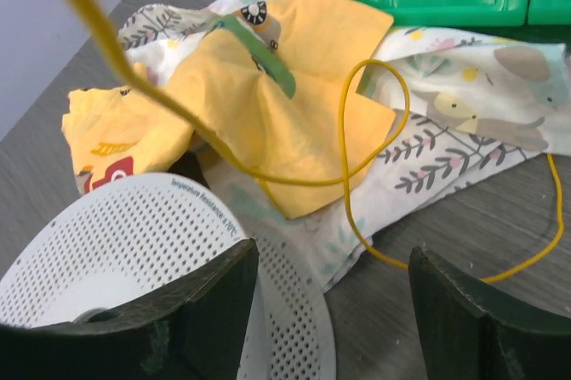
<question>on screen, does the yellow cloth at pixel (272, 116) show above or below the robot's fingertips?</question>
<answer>above</answer>
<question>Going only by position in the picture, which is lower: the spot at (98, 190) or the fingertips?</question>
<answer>the fingertips</answer>
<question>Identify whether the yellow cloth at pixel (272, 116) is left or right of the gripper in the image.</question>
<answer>left</answer>
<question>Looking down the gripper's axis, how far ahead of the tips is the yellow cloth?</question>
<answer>approximately 0.08 m</answer>
